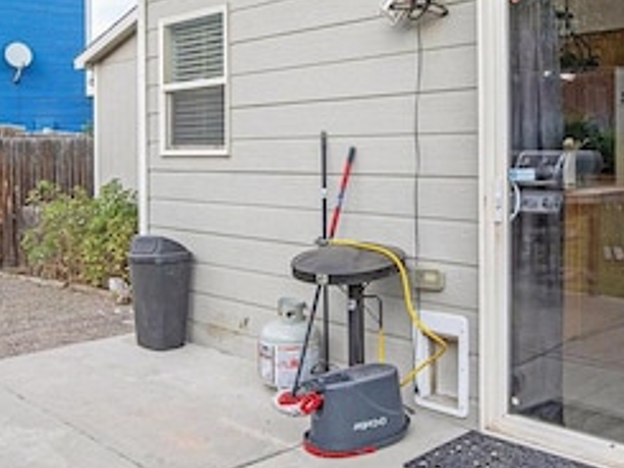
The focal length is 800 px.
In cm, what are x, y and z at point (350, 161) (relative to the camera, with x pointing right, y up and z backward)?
(20, 39, -422)

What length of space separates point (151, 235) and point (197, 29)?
1.48m

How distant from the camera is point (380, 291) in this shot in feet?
13.6

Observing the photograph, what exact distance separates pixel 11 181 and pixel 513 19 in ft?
23.0

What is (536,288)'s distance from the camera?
11.8 ft

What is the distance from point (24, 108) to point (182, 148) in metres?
10.5

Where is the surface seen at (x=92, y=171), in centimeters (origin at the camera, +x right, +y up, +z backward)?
(-266, 76, -953)

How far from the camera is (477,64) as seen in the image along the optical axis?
359 cm

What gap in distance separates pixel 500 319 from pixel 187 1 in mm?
3060

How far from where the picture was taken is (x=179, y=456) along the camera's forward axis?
3.52 meters

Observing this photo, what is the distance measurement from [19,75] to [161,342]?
427 inches

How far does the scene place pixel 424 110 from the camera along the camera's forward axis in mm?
3870

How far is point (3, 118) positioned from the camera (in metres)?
14.5

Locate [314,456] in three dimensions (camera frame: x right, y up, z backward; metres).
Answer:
(0.00, -0.94, -3.51)

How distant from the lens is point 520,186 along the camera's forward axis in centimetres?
354

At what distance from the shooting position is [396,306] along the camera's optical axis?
4120 mm

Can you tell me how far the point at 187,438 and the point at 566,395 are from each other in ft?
5.57

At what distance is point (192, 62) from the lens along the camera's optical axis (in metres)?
5.38
